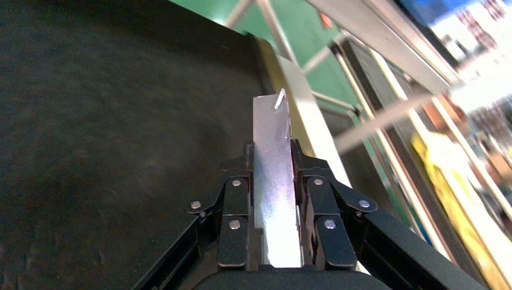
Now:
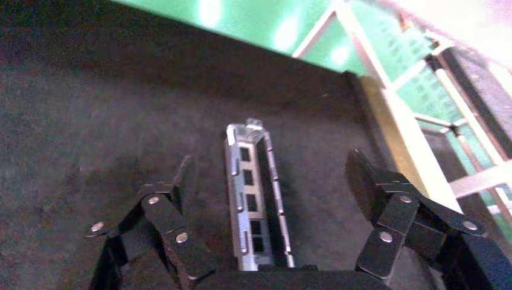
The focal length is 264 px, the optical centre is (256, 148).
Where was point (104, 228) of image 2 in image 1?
on the gripper
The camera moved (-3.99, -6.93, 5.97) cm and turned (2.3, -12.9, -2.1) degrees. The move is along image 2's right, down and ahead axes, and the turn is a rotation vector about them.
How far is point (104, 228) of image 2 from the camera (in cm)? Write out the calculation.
Same point in image 1: it moves with the camera, so can't triangulate
Depth ≈ 9.7 cm
